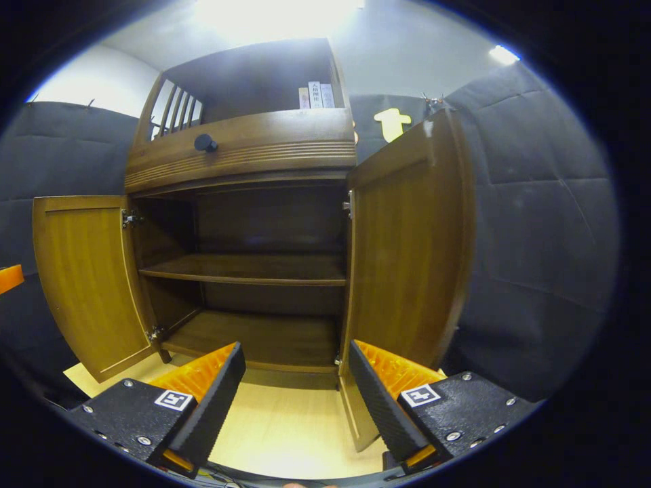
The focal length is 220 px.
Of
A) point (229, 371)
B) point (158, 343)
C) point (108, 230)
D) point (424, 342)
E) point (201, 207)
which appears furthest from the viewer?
point (201, 207)

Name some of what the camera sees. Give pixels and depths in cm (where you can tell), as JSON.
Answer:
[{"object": "light wooden floor", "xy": [285, 421]}, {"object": "dark round knob", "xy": [205, 143], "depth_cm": 31.5}]

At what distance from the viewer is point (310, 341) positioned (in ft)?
1.855

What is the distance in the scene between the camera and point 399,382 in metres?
0.084

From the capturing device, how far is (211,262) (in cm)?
51.3

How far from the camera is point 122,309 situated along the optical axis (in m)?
0.325

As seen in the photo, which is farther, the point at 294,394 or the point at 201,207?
the point at 201,207

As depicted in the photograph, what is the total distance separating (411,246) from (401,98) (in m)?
1.366

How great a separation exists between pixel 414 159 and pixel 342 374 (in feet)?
1.539

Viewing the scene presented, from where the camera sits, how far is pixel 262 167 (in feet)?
1.189

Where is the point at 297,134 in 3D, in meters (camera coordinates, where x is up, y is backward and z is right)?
(0.234, -0.358, -0.045)

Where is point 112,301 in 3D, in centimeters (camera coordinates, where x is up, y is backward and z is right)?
(-15.2, -29.7, -48.3)

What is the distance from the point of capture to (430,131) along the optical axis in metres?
0.128

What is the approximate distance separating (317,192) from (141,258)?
570 mm

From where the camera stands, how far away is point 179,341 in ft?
1.544

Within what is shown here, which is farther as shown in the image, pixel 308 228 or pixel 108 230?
pixel 308 228

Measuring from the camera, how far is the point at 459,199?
117mm

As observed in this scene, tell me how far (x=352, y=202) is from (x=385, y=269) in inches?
6.22
